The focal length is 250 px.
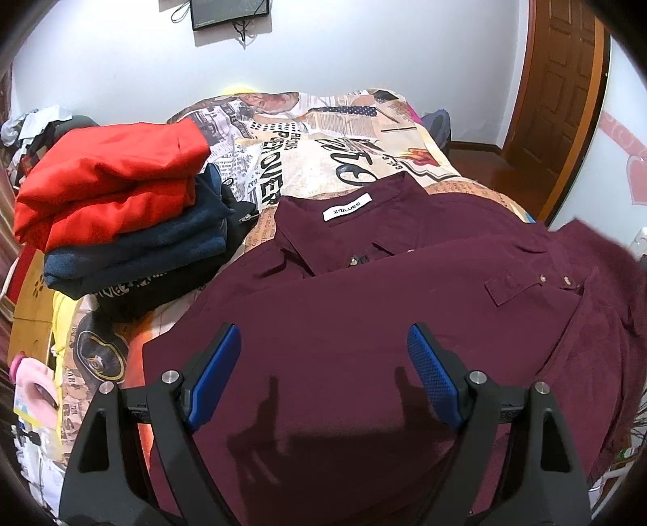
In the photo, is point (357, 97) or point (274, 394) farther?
point (357, 97)

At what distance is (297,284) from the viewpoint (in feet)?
0.75

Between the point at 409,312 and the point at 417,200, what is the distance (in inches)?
5.70

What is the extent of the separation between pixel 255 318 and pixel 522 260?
271mm

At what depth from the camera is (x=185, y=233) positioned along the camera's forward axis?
0.23m

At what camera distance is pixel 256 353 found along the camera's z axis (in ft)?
0.60

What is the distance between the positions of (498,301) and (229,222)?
31.1 centimetres

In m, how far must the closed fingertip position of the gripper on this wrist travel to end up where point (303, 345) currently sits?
0.06

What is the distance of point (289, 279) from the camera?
23.8cm

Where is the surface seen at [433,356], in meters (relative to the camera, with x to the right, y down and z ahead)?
(0.041, 0.036, 0.082)

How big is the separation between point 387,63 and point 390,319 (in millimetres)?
1530

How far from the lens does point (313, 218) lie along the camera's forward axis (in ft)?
0.83

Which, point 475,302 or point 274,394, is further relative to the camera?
point 475,302

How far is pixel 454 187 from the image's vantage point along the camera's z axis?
12.03 inches

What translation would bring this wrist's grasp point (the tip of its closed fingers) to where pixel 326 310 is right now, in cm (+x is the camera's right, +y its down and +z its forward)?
(0.2, 0.6, 7.6)

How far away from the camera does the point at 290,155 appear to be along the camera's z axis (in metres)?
0.38

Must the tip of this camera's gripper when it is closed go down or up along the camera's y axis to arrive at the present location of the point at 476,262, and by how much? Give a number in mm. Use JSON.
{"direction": "up", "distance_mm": 34}

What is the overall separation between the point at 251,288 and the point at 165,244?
0.336 ft

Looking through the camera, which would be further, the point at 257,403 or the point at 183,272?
the point at 183,272

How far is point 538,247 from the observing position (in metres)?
0.22

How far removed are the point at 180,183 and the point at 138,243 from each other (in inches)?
2.92

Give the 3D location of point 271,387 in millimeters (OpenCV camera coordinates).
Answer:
(-38, 90, 160)

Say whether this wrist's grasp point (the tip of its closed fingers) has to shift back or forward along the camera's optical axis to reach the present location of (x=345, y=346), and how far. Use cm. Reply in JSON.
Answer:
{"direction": "forward", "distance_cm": 5.0}

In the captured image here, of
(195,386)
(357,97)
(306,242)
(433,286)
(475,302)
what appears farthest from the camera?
(357,97)

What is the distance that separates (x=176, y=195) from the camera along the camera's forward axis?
20.0 cm

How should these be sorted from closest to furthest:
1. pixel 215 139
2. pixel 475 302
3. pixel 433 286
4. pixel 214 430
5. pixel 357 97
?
1. pixel 214 430
2. pixel 475 302
3. pixel 433 286
4. pixel 215 139
5. pixel 357 97

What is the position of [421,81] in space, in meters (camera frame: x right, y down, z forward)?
(0.621, -1.148, 1.187)
